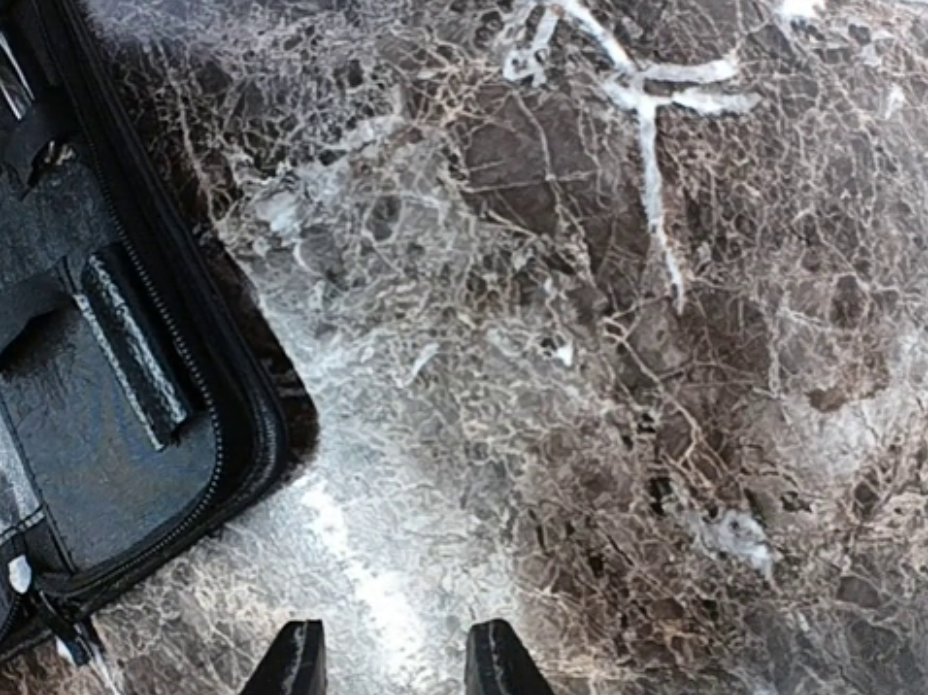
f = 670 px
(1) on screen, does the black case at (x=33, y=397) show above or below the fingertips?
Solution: above
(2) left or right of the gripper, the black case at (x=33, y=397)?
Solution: left
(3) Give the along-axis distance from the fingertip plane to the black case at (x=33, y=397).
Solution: 3.5 in
